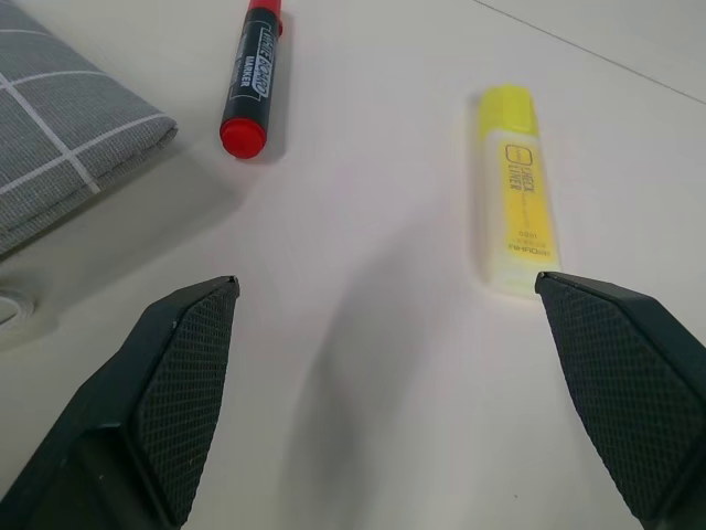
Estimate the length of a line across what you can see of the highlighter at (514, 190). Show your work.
Physical size ≈ 2.6 cm
Opposite edges: (483, 192), (546, 190)
Apparent size = √((546 - 483)² + (192 - 190)²) = 63 px
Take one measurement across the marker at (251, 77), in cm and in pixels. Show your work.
Physical size ≈ 1.8 cm
Opposite edges: (231, 75), (273, 81)
Apparent size = √((273 - 231)² + (81 - 75)²) = 42 px
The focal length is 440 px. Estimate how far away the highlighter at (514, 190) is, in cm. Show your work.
Depth = focal length · physical size / apparent size = 440 · 2.6 / 63 = 18.2 cm
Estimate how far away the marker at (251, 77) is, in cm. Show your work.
Depth = focal length · physical size / apparent size = 440 · 1.8 / 42 = 18.9 cm
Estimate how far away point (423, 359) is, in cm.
14.3
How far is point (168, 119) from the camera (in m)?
0.16
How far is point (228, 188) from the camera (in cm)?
17.4
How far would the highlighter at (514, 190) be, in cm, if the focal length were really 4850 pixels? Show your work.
Depth = focal length · physical size / apparent size = 4850 · 2.6 / 63 = 200.2 cm
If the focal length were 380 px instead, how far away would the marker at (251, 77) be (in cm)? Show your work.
Depth = focal length · physical size / apparent size = 380 · 1.8 / 42 = 16.3 cm
